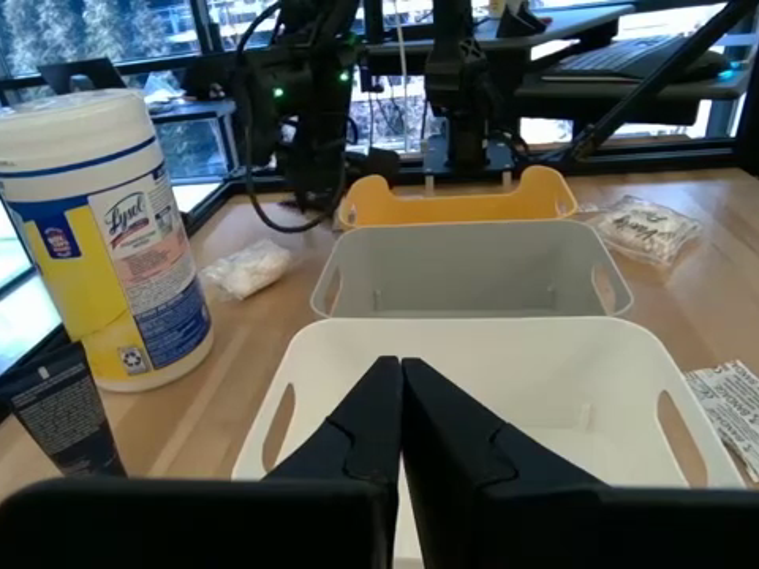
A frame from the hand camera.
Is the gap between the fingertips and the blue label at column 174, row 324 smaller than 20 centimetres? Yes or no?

no

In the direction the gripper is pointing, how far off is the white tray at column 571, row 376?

about 15.9 centimetres

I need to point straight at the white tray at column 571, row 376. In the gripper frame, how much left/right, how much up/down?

11.5 centimetres to the right; 9.0 centimetres down

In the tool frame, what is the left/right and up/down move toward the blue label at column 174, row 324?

14.6 centimetres to the left; 10.5 centimetres down

